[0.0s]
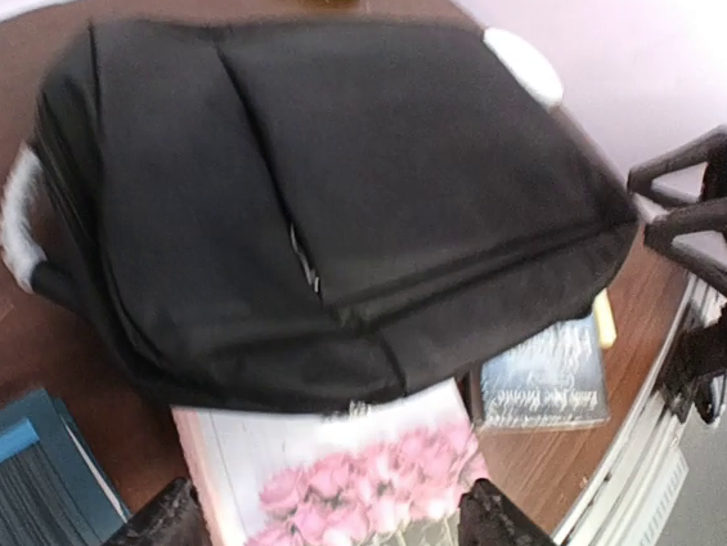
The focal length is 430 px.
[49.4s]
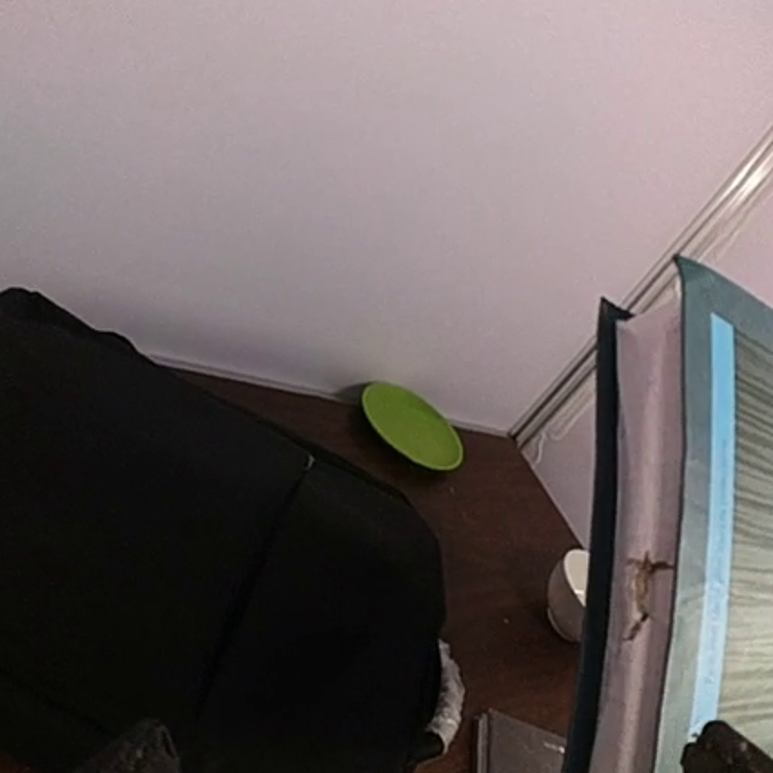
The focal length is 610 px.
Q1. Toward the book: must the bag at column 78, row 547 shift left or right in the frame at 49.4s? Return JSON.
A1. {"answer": "right"}

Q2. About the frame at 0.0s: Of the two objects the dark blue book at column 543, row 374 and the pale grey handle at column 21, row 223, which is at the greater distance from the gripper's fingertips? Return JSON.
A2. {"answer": "dark blue book"}

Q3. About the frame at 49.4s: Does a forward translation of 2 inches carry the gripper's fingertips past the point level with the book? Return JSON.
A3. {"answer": false}

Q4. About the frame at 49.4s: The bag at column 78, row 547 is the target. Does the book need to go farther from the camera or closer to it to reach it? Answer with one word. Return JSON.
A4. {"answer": "farther"}

